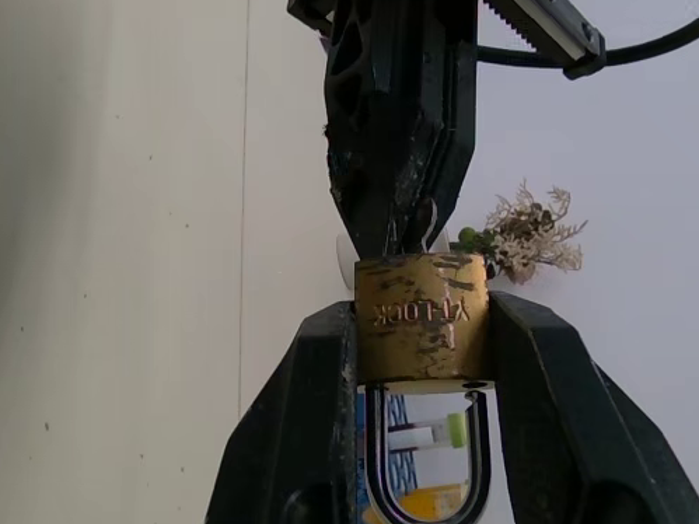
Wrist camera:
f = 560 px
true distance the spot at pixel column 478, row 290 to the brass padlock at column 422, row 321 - 0.012m
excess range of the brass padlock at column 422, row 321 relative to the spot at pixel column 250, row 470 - 0.029m
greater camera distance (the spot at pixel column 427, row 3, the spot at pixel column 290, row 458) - the spot at pixel column 427, row 3
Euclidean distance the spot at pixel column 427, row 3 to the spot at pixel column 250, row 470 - 0.100m
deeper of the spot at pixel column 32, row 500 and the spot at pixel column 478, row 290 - the spot at pixel column 32, row 500
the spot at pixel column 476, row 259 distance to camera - 0.099m
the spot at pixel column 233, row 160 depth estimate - 0.417m
